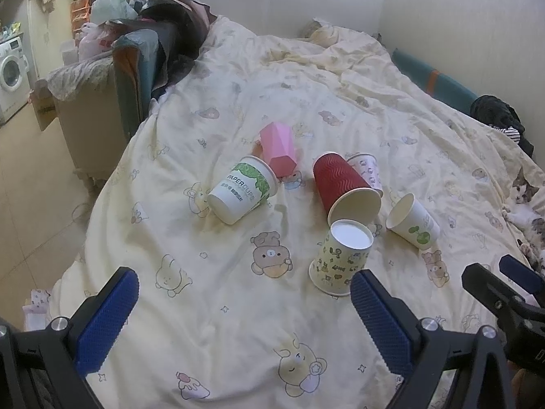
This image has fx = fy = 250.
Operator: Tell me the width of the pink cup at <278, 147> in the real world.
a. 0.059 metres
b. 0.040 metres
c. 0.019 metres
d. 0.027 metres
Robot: a
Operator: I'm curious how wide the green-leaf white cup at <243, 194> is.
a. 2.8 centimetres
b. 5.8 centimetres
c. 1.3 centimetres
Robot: b
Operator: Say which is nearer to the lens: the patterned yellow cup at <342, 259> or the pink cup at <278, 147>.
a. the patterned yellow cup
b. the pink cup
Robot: a
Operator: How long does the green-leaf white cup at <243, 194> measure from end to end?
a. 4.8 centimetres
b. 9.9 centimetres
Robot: b
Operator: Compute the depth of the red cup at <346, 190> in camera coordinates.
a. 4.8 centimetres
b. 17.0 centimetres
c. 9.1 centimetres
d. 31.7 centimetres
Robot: d
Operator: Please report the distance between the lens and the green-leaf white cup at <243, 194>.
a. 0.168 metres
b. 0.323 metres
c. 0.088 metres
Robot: b
